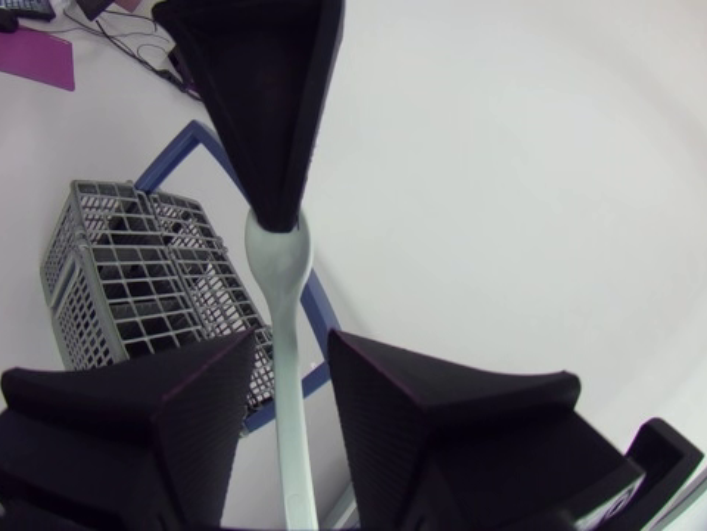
Prompt: Tell me the distance between the camera and pixel (414, 75). Answer in m.
Response: 0.744

Prompt: Tell me the distance between the camera and pixel (127, 24). Answer in m.
Response: 0.749

Prompt: Tell me the distance between the camera and pixel (21, 282). Answer in m.
Response: 0.192

